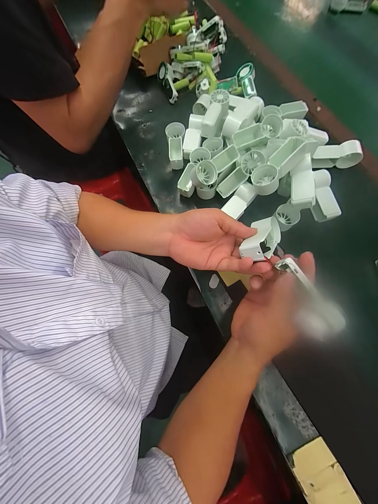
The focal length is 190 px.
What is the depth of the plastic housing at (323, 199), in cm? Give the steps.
Edges: (314, 171), (329, 220)
Real size ≈ 9.3 cm
Apparent size = √((329 − 314)² + (220 − 171)²) = 51 px
Distance from the camera = focal length × real size ÷ apparent size = 190 × 9.3 ÷ 51 = 34.6 cm
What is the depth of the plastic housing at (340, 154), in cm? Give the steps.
Edges: (312, 161), (362, 151)
Real size ≈ 10.0 cm
Apparent size = √((362 − 312)² + (161 − 151)²) = 51 px
Distance from the camera = focal length × real size ÷ apparent size = 190 × 10.0 ÷ 51 = 37.3 cm
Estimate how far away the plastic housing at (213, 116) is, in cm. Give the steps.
Edges: (223, 90), (208, 138)
Real size ≈ 9.9 cm
Apparent size = √((223 − 208)² + (138 − 90)²) = 50 px
Distance from the camera = focal length × real size ÷ apparent size = 190 × 9.9 ÷ 50 = 37.6 cm
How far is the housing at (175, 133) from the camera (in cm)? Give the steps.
Edges: (182, 123), (182, 148)
Real size ≈ 5.3 cm
Apparent size = 148 − 123 = 25 px
Distance from the camera = focal length × real size ÷ apparent size = 190 × 5.3 ÷ 25 = 40.3 cm
